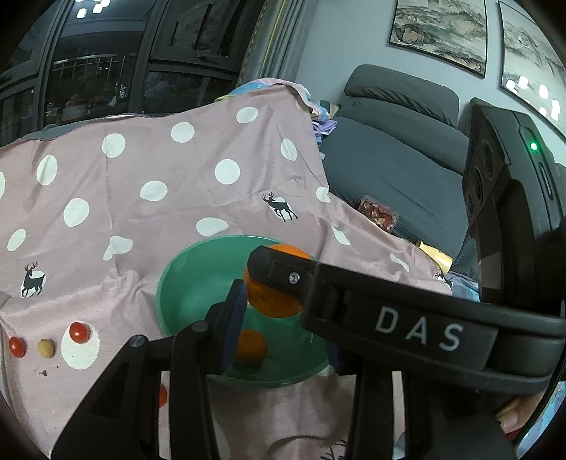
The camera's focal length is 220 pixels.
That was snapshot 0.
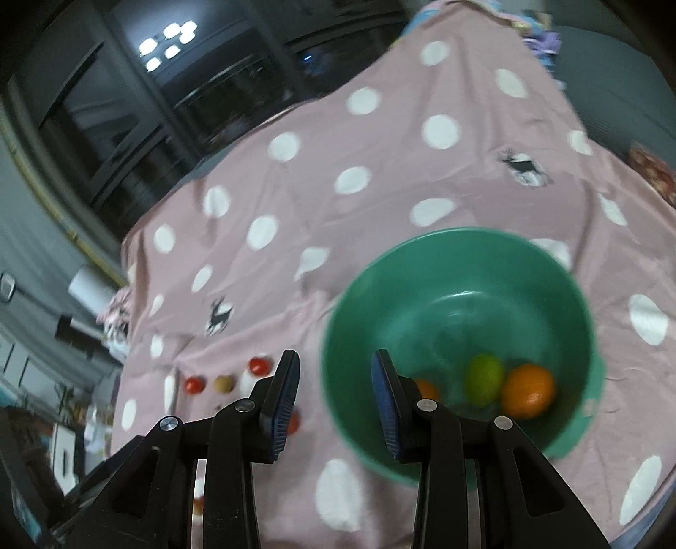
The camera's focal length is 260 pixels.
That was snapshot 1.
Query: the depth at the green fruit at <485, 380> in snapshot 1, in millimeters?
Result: I'd say 166 mm.
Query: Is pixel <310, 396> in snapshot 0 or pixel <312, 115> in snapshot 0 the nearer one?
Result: Pixel <310, 396> in snapshot 0.
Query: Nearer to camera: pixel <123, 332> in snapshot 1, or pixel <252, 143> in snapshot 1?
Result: I'd say pixel <252, 143> in snapshot 1.
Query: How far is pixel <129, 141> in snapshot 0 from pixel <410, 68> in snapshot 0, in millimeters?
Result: Around 1285 mm, point to point.
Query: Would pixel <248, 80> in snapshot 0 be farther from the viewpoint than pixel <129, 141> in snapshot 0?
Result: Yes
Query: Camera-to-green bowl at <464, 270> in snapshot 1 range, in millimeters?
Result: About 226 mm.
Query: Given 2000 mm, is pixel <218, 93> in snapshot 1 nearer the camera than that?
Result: Yes
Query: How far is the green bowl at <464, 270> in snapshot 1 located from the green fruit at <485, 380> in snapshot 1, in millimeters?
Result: About 106 mm, straight-line.
